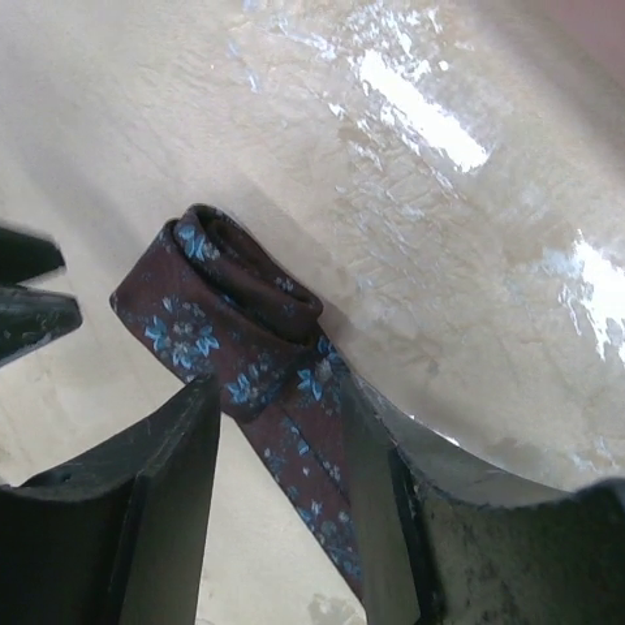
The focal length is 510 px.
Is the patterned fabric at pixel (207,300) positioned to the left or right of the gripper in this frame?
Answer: left
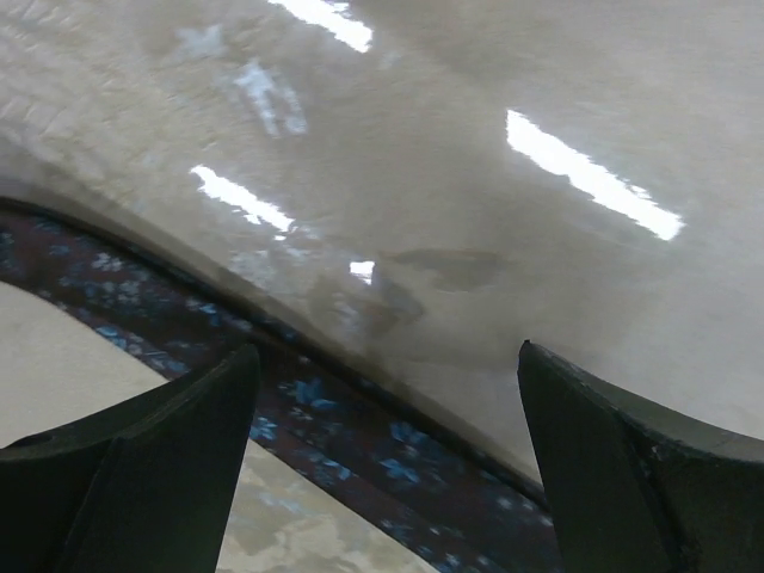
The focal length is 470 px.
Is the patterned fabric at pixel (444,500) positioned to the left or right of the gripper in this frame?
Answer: right
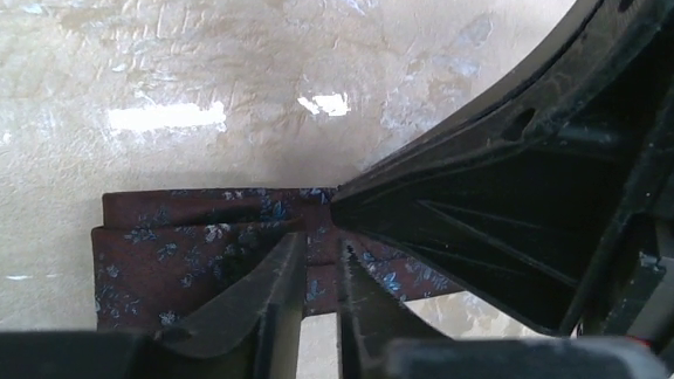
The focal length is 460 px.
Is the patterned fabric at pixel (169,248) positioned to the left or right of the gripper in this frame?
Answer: left
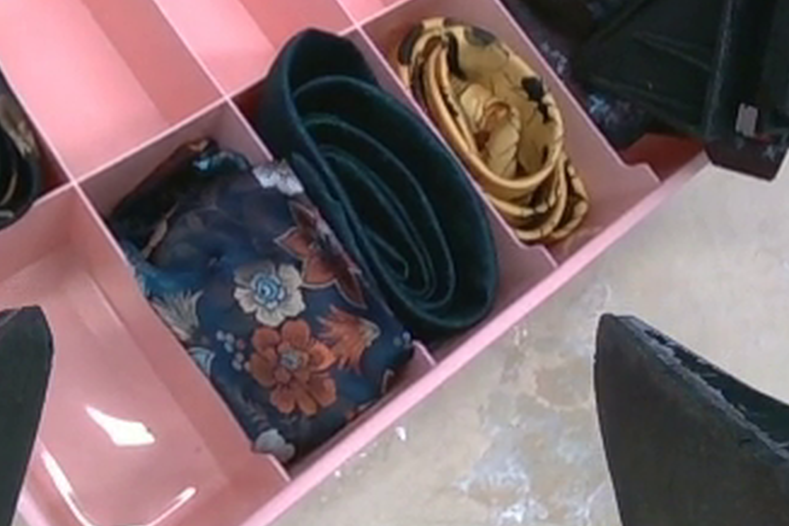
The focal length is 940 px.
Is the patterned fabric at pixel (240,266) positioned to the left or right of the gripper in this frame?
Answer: left
